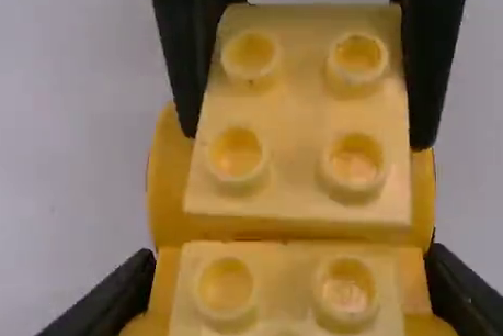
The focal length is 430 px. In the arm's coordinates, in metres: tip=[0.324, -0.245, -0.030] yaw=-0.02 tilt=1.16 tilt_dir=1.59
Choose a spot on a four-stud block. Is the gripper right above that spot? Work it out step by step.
Four-stud block: at (300, 123)
Going straight down, the gripper lands at: (289, 270)
Gap right in the picture ≈ 0.006 m
Gap up in the picture ≈ 0.007 m
Picture right, in the arm's axes = (cos(yaw), sin(yaw)) = (cos(-0.02), sin(-0.02)) = (1.000, -0.020)
Picture up, in the arm's axes = (-sin(yaw), cos(yaw)) = (0.020, 1.000)
Move = gap right × picture right + gap up × picture up = 0.006 × (1.000, -0.020) + 0.007 × (0.020, 1.000) = (0.006, 0.007) m
New position = tip + move = (0.324, -0.245) + (0.006, 0.007) = (0.330, -0.238) m
Distance to move = √(0.006² + 0.007²) = 0.009 m
Lined up (within 0.02 m)? 0.009 < 0.02, so yes
